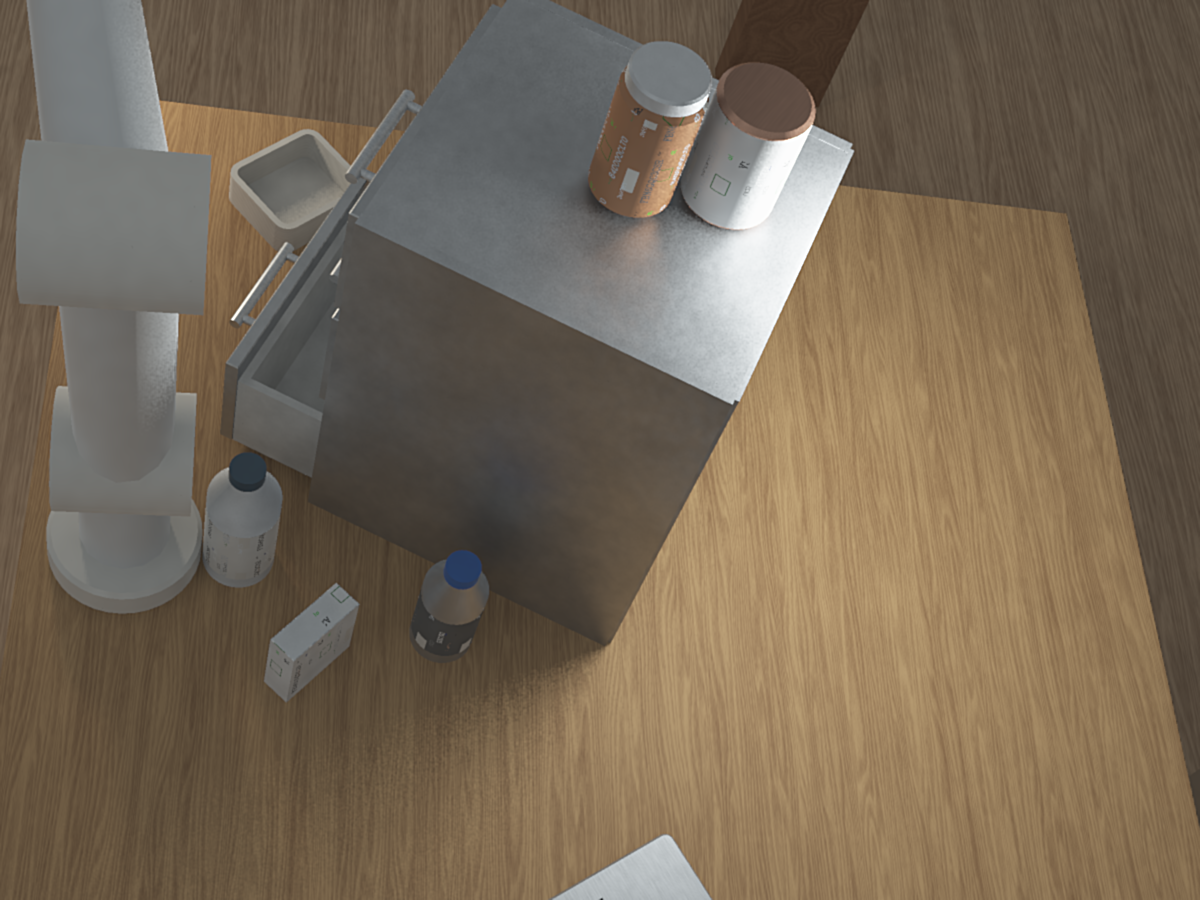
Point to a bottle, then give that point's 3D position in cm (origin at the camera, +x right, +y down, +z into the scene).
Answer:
(449,608), at (-12.5, 13.2, 147.1)

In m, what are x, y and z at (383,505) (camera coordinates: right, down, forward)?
(-0.190, 0.049, 1.556)

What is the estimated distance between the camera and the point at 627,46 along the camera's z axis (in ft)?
4.655

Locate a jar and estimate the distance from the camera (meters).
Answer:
(650, 129), 1.240 meters

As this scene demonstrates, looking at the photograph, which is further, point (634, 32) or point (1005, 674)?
point (634, 32)

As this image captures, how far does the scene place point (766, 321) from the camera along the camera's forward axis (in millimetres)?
1304

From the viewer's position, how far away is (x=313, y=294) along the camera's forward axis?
5.289 ft

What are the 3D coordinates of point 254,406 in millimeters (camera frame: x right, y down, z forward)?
(-302, -38, 1549)

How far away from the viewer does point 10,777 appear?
1.416 meters

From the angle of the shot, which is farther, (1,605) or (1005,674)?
(1,605)

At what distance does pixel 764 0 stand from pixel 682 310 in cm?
169.2

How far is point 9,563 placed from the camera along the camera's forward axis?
2311 mm

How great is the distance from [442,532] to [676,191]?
1.278ft

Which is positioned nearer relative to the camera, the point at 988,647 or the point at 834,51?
the point at 988,647

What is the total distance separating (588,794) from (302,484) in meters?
0.383

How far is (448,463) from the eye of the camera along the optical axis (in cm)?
146.2

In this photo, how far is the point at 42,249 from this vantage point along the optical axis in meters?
1.016

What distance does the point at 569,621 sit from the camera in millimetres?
1585

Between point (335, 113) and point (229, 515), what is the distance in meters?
1.504
